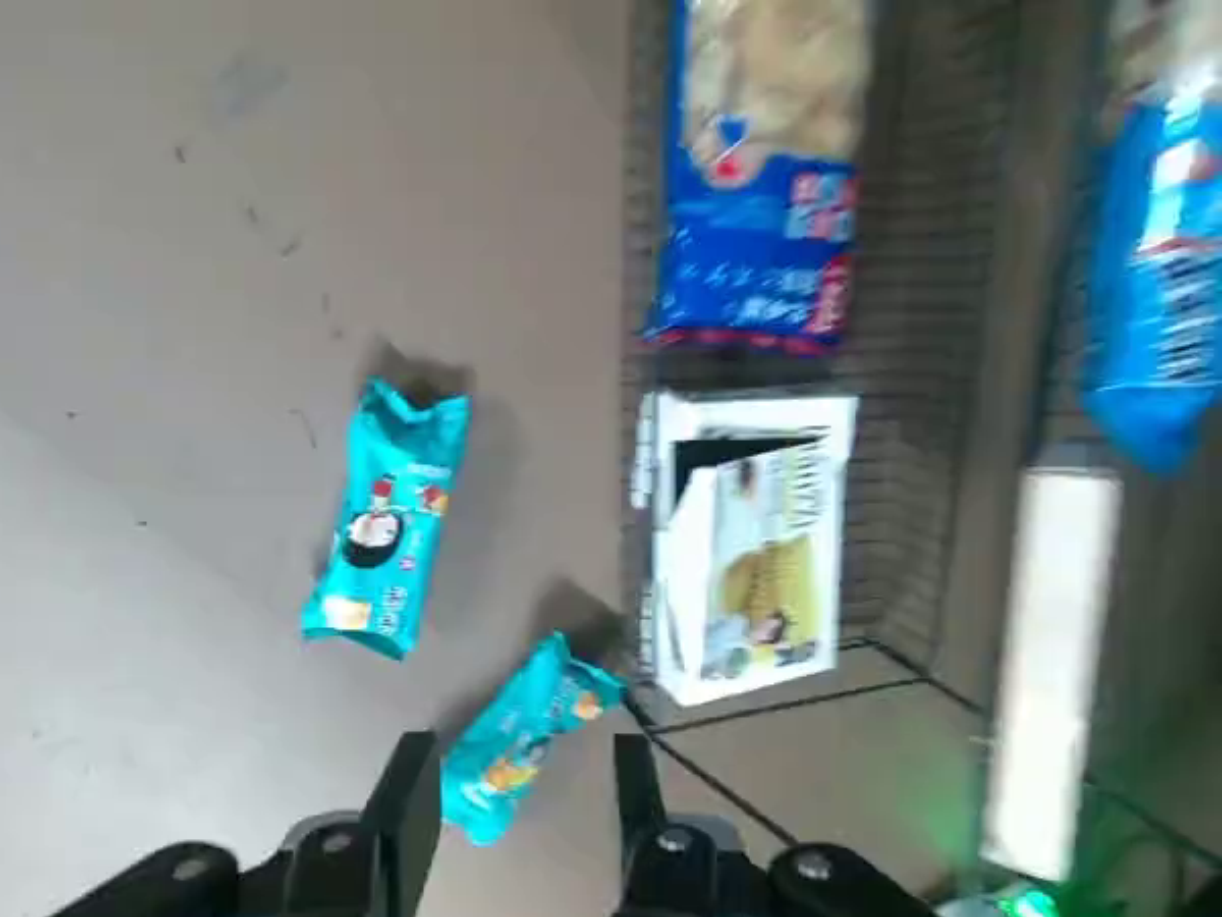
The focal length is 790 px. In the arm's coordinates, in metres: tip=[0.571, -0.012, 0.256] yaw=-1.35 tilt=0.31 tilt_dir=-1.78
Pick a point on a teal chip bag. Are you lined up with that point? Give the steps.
Teal chip bag: at (404, 449)
Spot straight below the gripper: (418, 498)
Offset right in the picture ≈ -0.005 m
Offset up in the picture ≈ 0.024 m
Picture right, in the arm's axes = (cos(yaw), sin(yaw)) = (cos(-1.35), sin(-1.35)) = (0.219, -0.976)
Picture up, in the arm's axes = (-sin(yaw), cos(yaw)) = (0.976, 0.219)
Move = offset right * picture right + offset up * picture up = -0.005 * (0.219, -0.976) + 0.024 * (0.976, 0.219) = (0.022, 0.010) m
New position = tip + move = (0.571, -0.012) + (0.022, 0.010) = (0.593, -0.002) m
Distance to move = sqrt(0.022^2 + 0.010^2) = 0.024 m
Lined up (within 0.02 m)? 0.024 >= 0.02, so no
